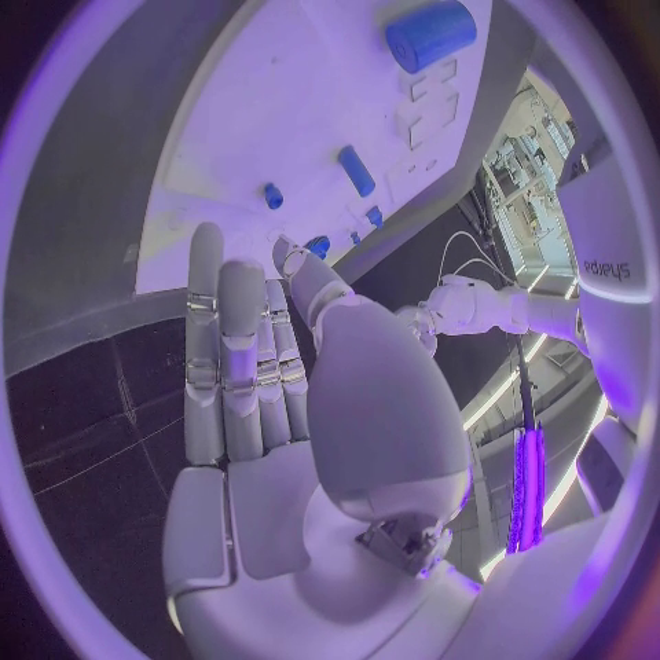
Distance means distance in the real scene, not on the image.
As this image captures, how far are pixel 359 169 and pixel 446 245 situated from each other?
2.449ft

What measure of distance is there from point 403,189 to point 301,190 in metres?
0.210

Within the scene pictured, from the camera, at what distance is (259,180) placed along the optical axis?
0.130 m

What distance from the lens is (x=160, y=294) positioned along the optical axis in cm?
16.0

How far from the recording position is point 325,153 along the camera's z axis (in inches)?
5.49

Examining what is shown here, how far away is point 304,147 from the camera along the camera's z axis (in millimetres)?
124

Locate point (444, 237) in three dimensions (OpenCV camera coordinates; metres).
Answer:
(0.521, -0.314, 0.657)

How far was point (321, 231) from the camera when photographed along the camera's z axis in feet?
0.876

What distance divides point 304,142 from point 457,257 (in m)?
0.811

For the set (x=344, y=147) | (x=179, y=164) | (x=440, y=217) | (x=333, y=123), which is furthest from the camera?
(x=440, y=217)

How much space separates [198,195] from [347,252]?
1.133 ft

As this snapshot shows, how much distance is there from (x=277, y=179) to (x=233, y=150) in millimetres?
50

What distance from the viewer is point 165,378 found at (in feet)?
1.705

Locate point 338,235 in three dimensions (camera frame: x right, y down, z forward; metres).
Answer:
(0.028, -0.132, 0.312)

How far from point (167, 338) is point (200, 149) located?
715mm

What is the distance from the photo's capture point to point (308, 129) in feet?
0.362

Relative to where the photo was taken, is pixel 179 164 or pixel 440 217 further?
pixel 440 217

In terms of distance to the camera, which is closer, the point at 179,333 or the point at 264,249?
the point at 264,249

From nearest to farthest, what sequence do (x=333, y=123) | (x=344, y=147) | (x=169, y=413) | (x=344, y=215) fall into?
(x=333, y=123), (x=344, y=147), (x=344, y=215), (x=169, y=413)

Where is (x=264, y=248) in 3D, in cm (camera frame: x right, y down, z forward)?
(-7.3, -8.1, 21.9)

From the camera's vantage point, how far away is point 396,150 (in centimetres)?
17.4

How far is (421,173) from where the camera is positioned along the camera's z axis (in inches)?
9.75

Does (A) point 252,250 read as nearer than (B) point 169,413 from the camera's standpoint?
Yes
